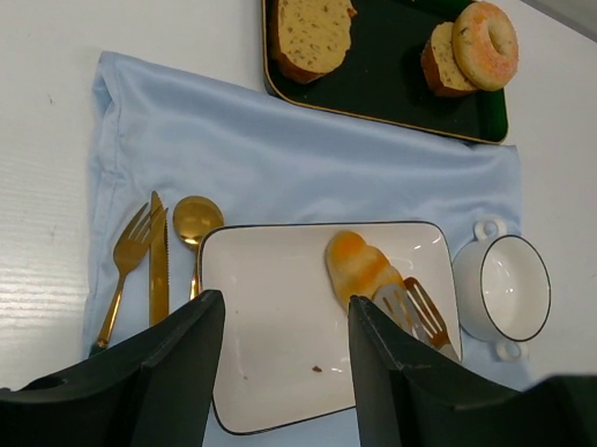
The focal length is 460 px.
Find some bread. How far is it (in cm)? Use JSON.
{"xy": [313, 8], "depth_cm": 41.8}
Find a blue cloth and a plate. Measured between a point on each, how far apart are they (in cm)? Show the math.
Blue cloth: pixel (179, 133), depth ~ 36.0 cm
Plate: pixel (284, 358), depth ~ 37.2 cm
Gap across the image ~ 20.0 cm
Depth gap = 37.2 - 36.0 = 1.2 cm
Straight-line distance = sqrt(gap across the image**2 + depth gap**2) = sqrt(20.0**2 + 1.2**2) = 20.0 cm
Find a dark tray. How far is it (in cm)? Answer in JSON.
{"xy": [379, 86], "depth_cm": 47.0}
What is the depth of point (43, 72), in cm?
32.5
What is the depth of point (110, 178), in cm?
33.2
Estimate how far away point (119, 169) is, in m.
0.33
